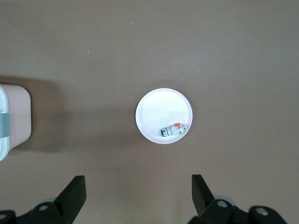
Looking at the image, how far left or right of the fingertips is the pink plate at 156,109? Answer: 1.4 inches to the right
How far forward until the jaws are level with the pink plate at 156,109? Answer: 17.4 inches
